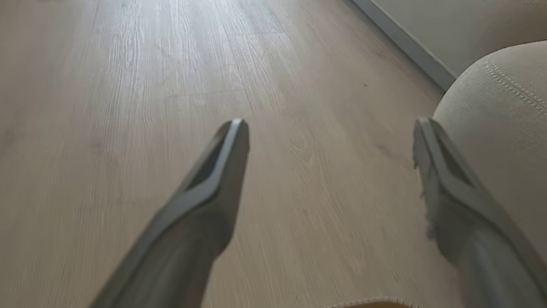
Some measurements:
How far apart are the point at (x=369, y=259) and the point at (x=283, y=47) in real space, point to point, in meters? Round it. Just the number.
0.72
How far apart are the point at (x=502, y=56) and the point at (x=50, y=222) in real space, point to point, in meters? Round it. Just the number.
0.72
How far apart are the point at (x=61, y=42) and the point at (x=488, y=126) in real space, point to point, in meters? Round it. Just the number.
1.14
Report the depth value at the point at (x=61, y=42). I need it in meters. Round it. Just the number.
1.19
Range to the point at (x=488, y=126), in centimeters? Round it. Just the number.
47
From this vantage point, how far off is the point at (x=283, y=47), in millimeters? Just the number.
1197
